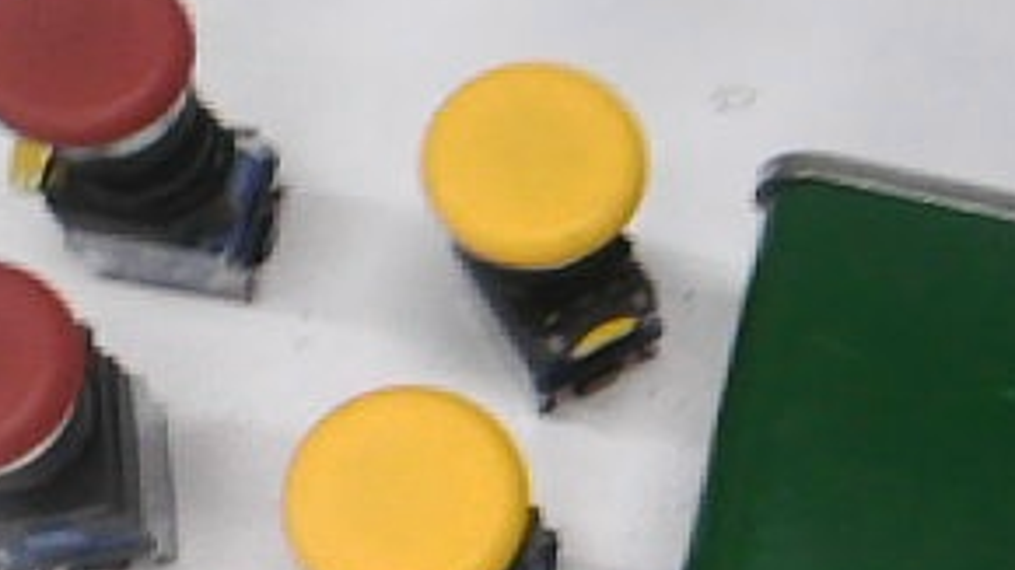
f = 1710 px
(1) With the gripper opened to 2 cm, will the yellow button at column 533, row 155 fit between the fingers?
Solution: no
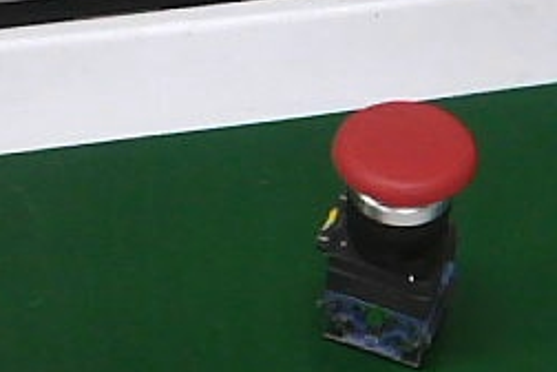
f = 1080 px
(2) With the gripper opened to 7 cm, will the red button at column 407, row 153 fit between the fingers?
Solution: yes
